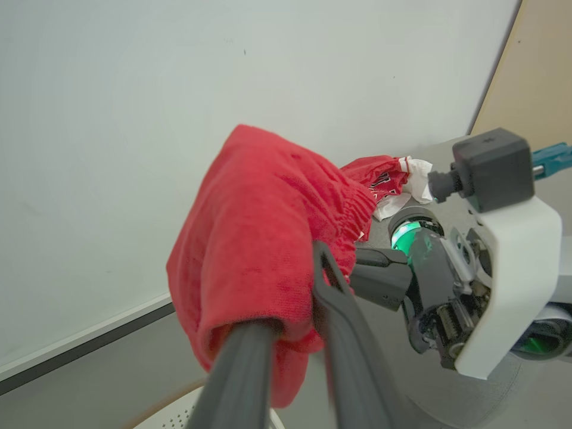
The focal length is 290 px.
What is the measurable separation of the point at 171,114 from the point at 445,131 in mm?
1352

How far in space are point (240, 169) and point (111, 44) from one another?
1.601 feet

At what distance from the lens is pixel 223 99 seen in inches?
23.73

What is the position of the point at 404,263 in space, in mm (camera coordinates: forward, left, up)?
(191, -79, -33)

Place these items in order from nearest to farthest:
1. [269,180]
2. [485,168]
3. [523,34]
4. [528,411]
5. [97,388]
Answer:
[269,180] < [485,168] < [528,411] < [97,388] < [523,34]

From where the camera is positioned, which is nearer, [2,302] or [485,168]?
[485,168]

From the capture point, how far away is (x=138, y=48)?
470mm

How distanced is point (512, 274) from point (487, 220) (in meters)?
0.03

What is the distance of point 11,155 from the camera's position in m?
0.42

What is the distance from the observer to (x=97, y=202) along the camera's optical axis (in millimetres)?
523

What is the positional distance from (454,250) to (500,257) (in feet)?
0.15

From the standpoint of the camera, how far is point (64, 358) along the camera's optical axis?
0.59 m

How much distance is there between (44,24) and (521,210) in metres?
0.57

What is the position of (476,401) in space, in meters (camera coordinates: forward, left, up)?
(0.429, -0.302, -0.297)

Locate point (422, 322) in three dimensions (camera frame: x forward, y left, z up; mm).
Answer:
(169, -82, -65)

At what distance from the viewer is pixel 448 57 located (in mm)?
1124

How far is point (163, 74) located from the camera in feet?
1.67

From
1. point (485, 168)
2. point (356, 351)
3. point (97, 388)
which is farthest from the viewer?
point (97, 388)

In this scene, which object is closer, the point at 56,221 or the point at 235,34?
the point at 56,221

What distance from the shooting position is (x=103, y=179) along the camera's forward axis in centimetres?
51.6

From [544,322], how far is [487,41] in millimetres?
1616

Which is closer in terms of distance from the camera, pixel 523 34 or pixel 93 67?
pixel 93 67

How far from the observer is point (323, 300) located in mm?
77
